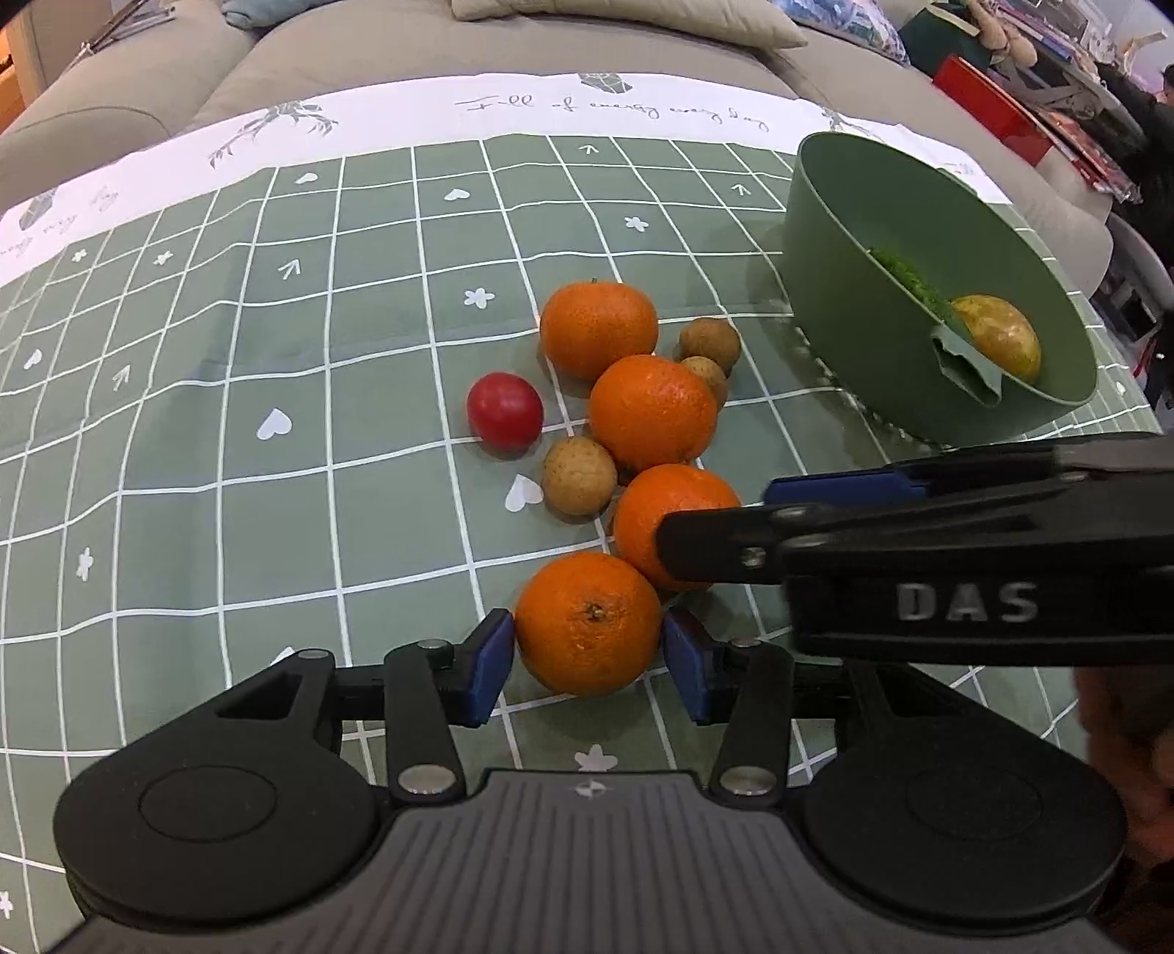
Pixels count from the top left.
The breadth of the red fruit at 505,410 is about 2.8 centimeters.
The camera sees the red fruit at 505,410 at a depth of 18.9 centimeters.
